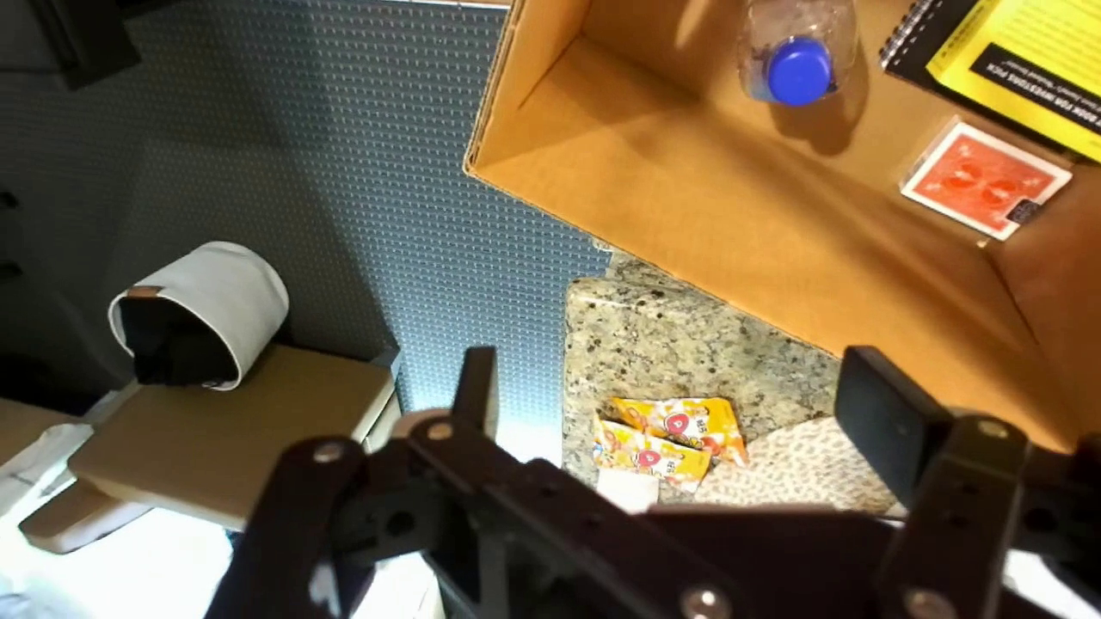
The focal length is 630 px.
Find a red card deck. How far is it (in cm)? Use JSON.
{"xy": [985, 181], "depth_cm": 47.1}
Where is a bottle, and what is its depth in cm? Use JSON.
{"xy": [800, 72], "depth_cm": 32.1}
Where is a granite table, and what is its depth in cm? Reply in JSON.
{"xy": [671, 319], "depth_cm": 49.8}
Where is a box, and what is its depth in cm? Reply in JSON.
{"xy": [688, 206], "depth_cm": 36.5}
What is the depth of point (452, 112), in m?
1.372
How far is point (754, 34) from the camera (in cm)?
35.4
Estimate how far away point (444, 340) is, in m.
1.790
